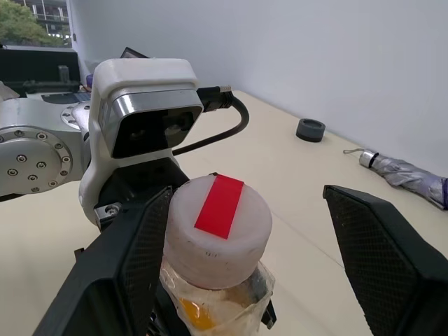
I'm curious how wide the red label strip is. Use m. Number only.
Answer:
0.012
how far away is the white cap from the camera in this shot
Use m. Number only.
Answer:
0.097
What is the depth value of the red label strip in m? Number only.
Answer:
0.103
